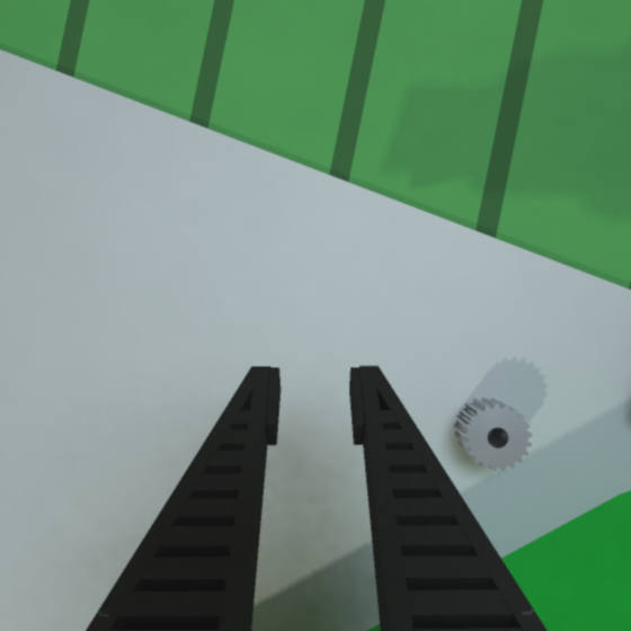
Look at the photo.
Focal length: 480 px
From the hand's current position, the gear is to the right.
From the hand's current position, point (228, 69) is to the left.
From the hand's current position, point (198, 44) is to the left.
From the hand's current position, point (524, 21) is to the right.
